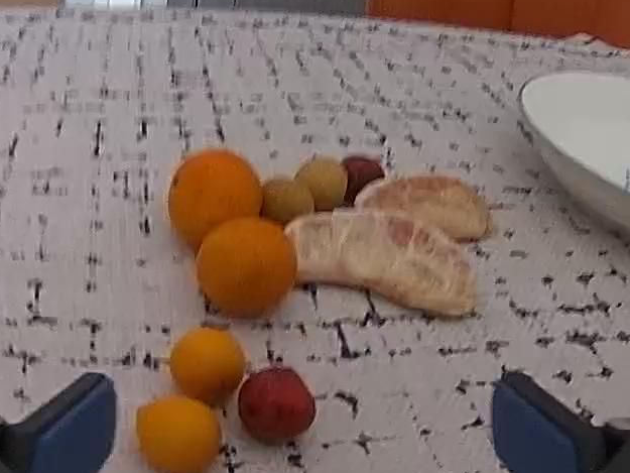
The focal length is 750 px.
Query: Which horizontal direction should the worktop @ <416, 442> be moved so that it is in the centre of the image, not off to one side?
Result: Left
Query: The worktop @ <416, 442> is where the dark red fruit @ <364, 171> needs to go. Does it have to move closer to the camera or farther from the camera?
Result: Closer
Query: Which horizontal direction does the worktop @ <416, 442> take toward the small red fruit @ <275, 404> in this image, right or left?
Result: Left
